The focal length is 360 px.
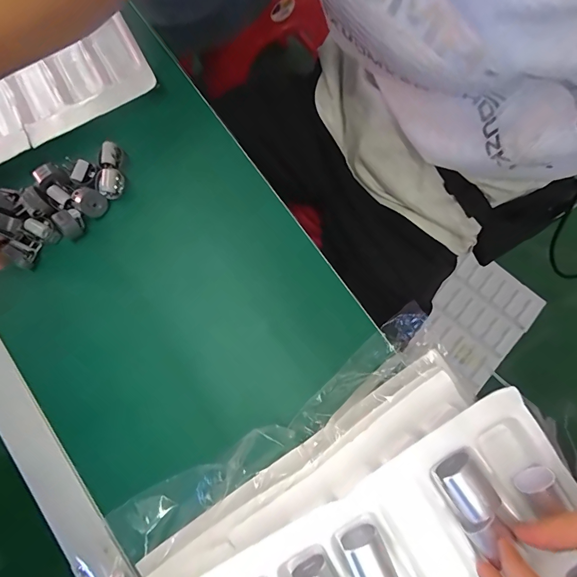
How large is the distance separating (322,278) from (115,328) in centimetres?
20.8

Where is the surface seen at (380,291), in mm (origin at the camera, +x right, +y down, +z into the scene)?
(132, 4, 521)

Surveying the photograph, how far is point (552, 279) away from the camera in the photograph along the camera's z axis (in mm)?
1021

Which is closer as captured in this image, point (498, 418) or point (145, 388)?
point (498, 418)

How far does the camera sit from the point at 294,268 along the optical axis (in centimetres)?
37.5

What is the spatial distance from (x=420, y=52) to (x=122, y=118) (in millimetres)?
281

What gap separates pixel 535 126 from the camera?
28.0 centimetres

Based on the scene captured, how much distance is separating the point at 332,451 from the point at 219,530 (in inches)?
4.36

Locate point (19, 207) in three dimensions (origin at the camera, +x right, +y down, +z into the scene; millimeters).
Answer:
(-255, -77, 345)

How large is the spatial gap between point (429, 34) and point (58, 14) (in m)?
0.28

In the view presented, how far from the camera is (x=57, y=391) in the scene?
1.074 ft

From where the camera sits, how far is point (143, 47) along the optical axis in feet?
1.18

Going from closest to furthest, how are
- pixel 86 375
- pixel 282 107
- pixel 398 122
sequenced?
pixel 86 375 → pixel 398 122 → pixel 282 107

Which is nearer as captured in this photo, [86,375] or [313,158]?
[86,375]

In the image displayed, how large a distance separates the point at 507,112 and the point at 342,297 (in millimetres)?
210

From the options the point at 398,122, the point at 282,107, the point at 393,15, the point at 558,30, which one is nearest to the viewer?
the point at 558,30

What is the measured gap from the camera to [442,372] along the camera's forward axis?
30.8 cm

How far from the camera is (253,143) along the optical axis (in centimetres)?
48.6

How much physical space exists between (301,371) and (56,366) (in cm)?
22.6

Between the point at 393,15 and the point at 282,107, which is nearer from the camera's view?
the point at 393,15

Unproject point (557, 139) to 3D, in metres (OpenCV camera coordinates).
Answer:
(0.197, -0.109, 0.266)

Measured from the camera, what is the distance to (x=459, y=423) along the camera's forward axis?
10.98 inches

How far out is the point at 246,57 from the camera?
2.501ft
